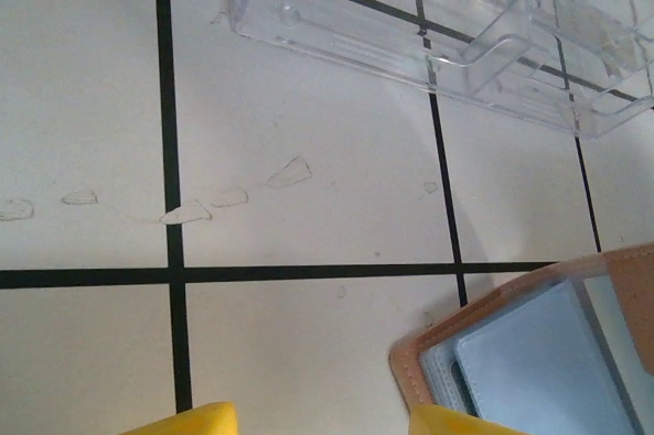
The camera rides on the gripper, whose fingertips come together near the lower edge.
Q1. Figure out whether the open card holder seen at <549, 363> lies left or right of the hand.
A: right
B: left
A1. A

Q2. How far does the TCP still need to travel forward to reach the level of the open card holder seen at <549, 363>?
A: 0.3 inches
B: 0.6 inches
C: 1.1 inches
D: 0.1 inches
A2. C

